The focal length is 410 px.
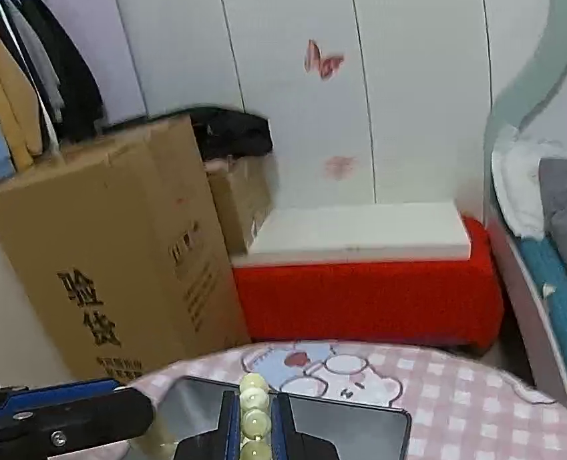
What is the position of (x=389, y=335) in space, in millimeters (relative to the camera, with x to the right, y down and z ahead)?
(312, 300, 1155)

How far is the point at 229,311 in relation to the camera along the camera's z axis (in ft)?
3.582

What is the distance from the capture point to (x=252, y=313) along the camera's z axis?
3.977ft

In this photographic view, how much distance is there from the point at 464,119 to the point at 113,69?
3.733 ft

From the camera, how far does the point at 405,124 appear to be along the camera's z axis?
48.88 inches

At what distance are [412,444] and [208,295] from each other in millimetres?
783

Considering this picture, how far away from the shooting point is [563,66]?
3.241 feet

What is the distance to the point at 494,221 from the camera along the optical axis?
1154mm

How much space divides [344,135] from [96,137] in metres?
0.808

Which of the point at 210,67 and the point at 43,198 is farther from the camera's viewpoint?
the point at 210,67

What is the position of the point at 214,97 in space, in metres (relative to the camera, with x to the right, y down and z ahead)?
(-0.220, -0.446, 1.316)

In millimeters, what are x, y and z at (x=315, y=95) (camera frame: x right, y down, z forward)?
(104, -427, 1260)

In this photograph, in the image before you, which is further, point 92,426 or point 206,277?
point 206,277

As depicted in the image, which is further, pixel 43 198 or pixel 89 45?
pixel 89 45

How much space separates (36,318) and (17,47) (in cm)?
79.5

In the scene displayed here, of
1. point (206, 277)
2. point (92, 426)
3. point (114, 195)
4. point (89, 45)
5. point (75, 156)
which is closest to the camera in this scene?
point (92, 426)

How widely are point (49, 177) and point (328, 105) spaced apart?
859 mm

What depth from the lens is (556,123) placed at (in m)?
1.091

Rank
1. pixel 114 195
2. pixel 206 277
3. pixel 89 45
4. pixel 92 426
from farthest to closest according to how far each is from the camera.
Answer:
pixel 89 45, pixel 206 277, pixel 114 195, pixel 92 426

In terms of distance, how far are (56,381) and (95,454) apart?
2.984 ft

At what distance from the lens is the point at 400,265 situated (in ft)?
3.515

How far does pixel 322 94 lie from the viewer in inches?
49.36

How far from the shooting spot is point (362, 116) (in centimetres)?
125.9
